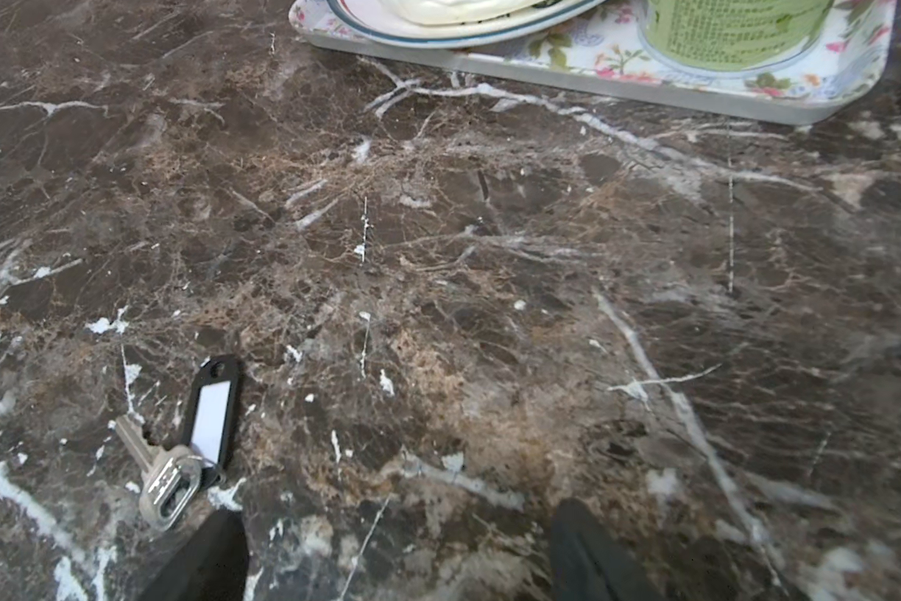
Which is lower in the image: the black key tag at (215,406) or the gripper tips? The gripper tips.
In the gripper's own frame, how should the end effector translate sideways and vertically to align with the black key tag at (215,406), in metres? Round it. Left 0.07 m / down 0.05 m.
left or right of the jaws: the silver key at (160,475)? Left.
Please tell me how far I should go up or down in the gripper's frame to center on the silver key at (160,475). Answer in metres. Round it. Down 0.06 m.
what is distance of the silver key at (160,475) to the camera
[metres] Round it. About 0.18 m.
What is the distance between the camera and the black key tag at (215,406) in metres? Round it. About 0.19 m.
